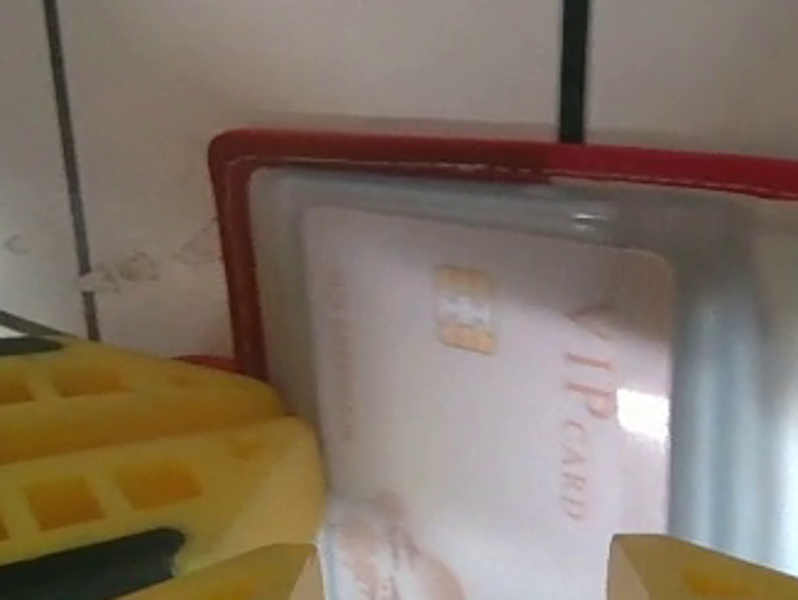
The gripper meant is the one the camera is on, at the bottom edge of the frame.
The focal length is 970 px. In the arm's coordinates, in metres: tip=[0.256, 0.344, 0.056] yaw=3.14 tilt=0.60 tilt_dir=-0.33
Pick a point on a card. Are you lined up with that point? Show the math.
Card: pixel (495, 363)
Spot straight below the gripper: (610, 442)
Error right in the picture ≈ -0.017 m
Error up in the picture ≈ 0.007 m
Picture right, in the arm's axes = (cos(yaw), sin(yaw)) = (cos(3.14), sin(3.14)) = (-1.000, 0.002)
Picture up, in the arm's axes = (-sin(yaw), cos(yaw)) = (-0.002, -1.000)
Move = error right × picture right + error up × picture up = -0.017 × (-1.000, 0.002) + 0.007 × (-0.002, -1.000) = (0.017, -0.007) m
Target = tip + move = (0.256, 0.344) + (0.017, -0.007) = (0.273, 0.337) m
Distance to move = √(0.017² + (-0.007)²) = 0.018 m
Lined up (within 0.02 m)? 0.018 < 0.02, so yes
